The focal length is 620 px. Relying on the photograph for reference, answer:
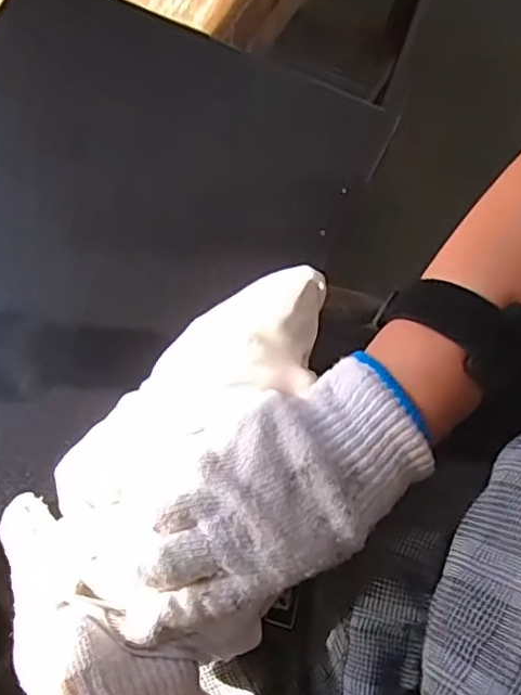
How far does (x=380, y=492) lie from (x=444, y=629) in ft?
0.220

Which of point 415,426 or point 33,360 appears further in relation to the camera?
point 33,360

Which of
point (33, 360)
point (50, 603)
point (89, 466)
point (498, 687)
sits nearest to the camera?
point (498, 687)

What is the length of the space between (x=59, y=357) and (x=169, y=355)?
5.9 cm

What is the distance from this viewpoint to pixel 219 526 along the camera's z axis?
0.820 ft

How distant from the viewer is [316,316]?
33.3 centimetres

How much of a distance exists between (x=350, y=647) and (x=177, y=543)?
4.09 inches

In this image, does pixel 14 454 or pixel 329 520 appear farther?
pixel 14 454

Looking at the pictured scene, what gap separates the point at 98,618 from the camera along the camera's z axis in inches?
9.67

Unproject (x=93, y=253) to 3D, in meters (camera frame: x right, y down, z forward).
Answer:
(-0.089, -0.048, 0.335)

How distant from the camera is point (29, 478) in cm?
29.0

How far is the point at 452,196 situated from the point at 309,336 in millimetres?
1159

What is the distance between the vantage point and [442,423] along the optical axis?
10.71 inches

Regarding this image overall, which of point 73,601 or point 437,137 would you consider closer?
point 73,601

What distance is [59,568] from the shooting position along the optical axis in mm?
255

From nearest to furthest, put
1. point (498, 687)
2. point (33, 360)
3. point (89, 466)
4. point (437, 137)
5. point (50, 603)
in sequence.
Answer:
point (498, 687), point (50, 603), point (89, 466), point (33, 360), point (437, 137)

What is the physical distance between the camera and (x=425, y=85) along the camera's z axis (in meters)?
1.251

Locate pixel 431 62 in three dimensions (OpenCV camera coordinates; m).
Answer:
(0.284, -0.470, 1.220)

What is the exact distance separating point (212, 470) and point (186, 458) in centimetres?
2.0

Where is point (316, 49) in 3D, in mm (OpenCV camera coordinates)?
(91, -512, 1245)

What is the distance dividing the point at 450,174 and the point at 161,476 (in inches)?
48.76

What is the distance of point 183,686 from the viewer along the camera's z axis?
24.4 centimetres

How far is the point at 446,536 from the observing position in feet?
0.952
